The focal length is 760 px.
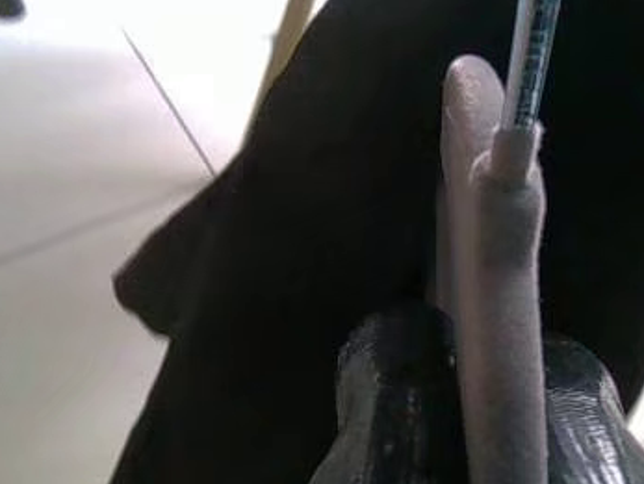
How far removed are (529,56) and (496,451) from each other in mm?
33

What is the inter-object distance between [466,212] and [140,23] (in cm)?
107.3

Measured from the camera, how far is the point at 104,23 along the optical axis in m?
1.053

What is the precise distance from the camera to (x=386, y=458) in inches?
2.38

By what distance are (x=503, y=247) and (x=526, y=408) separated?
0.014 m

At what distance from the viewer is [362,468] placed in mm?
60

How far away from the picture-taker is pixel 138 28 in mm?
1055

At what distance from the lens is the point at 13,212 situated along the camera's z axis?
903 mm

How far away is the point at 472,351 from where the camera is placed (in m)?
0.061

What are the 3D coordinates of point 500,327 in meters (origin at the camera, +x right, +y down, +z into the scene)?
(0.015, 0.007, 0.060)

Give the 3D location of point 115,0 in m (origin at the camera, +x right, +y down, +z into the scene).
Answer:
(-0.287, -0.335, 1.076)

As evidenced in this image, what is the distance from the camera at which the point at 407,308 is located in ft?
0.255

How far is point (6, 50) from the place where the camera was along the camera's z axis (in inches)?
39.67
